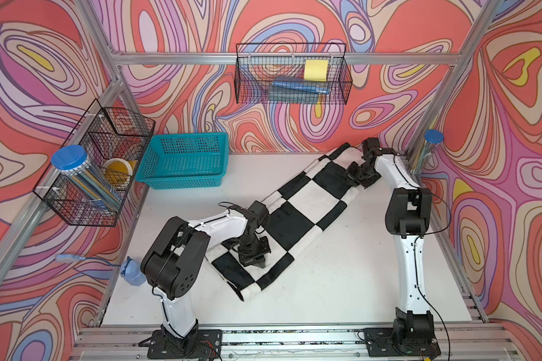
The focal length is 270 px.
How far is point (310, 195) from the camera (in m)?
1.056
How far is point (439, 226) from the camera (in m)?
1.044
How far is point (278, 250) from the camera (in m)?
0.930
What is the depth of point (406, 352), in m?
0.713
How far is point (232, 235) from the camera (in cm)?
67.1
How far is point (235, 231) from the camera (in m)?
0.651
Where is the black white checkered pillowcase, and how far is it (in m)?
(298, 210), 1.019 m
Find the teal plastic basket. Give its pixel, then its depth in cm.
(204, 162), 119.4 cm
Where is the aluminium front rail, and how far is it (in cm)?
(493, 341), 76.6 cm
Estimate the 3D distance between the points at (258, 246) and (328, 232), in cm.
30.0
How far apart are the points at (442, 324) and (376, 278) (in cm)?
21.7
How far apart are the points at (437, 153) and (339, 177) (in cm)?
39.8
